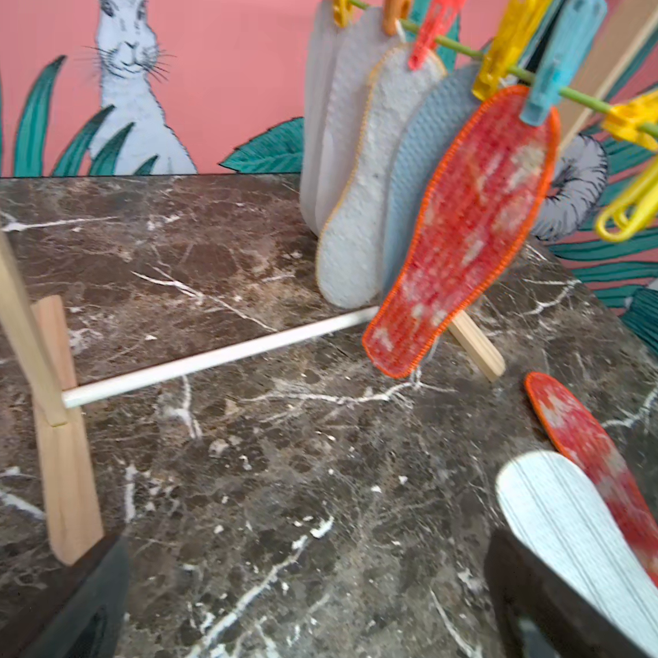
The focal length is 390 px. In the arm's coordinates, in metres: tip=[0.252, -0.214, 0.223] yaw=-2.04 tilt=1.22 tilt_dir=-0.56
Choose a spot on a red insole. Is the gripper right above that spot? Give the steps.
Red insole: pixel (473, 233)
Spot straight below the gripper: (221, 648)
Error right in the image: about 0.130 m
Error up in the image: about 0.207 m
Image right, in the arm's axes = (cos(yaw), sin(yaw)) = (cos(-2.04), sin(-2.04)) = (-0.452, -0.892)
Image up, in the arm's axes = (-sin(yaw), cos(yaw)) = (0.892, -0.452)
Move = error right * image right + error up * image up = 0.130 * (-0.452, -0.892) + 0.207 * (0.892, -0.452) = (0.126, -0.210) m
Goal = tip + move = (0.252, -0.214) + (0.126, -0.210) = (0.378, -0.424) m
Distance to move = sqrt(0.126^2 + (-0.210)^2) = 0.245 m
Lined up (within 0.02 m)? 0.245 >= 0.02, so no
